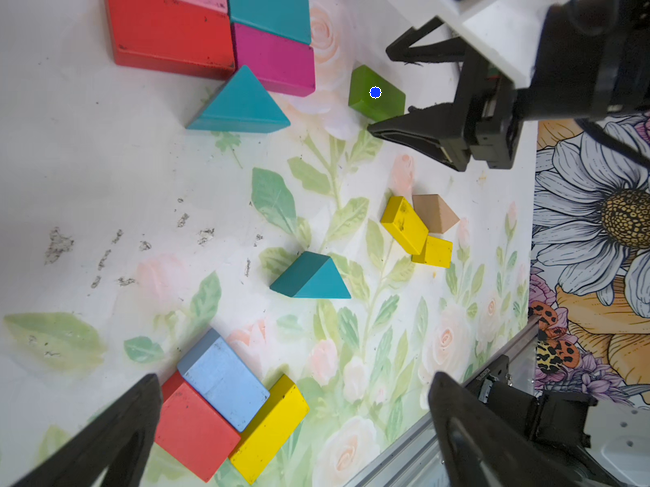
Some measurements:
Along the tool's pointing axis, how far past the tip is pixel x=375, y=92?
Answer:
202 millimeters
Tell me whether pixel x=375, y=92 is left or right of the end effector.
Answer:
right
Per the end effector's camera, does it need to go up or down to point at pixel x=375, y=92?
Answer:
up
